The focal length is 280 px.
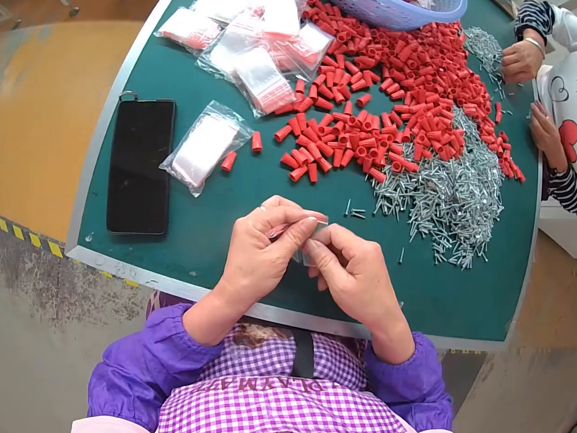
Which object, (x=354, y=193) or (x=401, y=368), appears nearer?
(x=401, y=368)

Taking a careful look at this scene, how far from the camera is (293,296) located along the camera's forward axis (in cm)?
34.0

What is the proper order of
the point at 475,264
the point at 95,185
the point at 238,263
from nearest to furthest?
1. the point at 238,263
2. the point at 95,185
3. the point at 475,264

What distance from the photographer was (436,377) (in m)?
0.273

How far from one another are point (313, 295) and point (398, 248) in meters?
0.132

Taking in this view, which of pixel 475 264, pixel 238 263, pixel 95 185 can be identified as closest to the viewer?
pixel 238 263

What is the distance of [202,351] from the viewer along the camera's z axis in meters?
0.255

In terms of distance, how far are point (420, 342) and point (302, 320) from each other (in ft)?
0.494

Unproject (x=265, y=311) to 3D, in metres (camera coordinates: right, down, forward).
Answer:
(-0.027, 0.116, 0.332)

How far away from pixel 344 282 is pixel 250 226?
100 mm

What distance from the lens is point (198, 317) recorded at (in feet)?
0.833

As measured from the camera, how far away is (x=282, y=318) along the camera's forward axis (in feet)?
1.093

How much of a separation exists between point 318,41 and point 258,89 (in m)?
0.117

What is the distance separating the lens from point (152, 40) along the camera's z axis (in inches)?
11.80

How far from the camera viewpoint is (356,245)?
0.846 ft

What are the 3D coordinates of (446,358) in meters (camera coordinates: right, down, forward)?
(0.925, 0.793, 1.288)

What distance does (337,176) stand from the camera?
345 mm

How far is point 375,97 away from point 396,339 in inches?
12.08

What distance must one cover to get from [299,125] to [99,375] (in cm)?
37.1

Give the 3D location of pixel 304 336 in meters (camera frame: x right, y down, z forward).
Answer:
(0.021, 0.144, 0.320)

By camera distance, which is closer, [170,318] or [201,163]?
[170,318]

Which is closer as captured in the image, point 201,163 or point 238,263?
point 238,263

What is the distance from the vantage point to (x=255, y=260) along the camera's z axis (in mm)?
249
